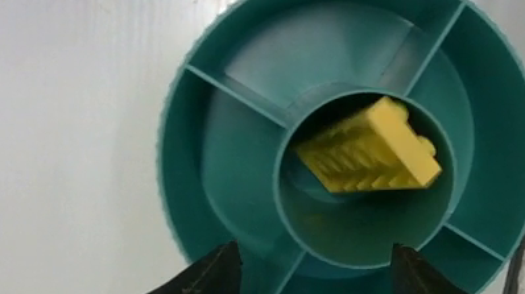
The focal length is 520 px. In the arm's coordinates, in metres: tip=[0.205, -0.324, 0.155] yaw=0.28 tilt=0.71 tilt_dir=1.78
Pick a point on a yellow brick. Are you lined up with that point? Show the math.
Yellow brick: pixel (372, 149)
Going straight down, the gripper lands at: (312, 229)
Gap right in the image ≈ 0.023 m
Gap up in the image ≈ 0.028 m
Image right, in the arm's axes = (cos(yaw), sin(yaw)) = (cos(0.28), sin(0.28)) = (0.961, 0.276)
Image up, in the arm's axes = (-sin(yaw), cos(yaw)) = (-0.276, 0.961)
Move = gap right × image right + gap up × image up = 0.023 × (0.961, 0.276) + 0.028 × (-0.276, 0.961) = (0.014, 0.033) m
Target = tip + move = (0.205, -0.324) + (0.014, 0.033) = (0.219, -0.291) m
Length of the move = √(0.014² + 0.033²) = 0.036 m
Lined up (within 0.02 m)? 0.036 ≥ 0.02, so no
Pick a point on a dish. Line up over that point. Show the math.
Dish: pixel (216, 159)
Going straight down, the gripper lands at: (312, 229)
Gap right in the image ≈ -0.046 m
Gap up in the image ≈ 0.017 m
Image right, in the arm's axes = (cos(yaw), sin(yaw)) = (cos(0.28), sin(0.28)) = (0.961, 0.276)
Image up, in the arm's axes = (-sin(yaw), cos(yaw)) = (-0.276, 0.961)
Move = gap right × image right + gap up × image up = -0.046 × (0.961, 0.276) + 0.017 × (-0.276, 0.961) = (-0.049, 0.004) m
Target = tip + move = (0.205, -0.324) + (-0.049, 0.004) = (0.156, -0.320) m
Length of the move = √((-0.049)² + 0.004²) = 0.049 m
Lined up to begin with (within 0.02 m)? 0.049 ≥ 0.02, so no
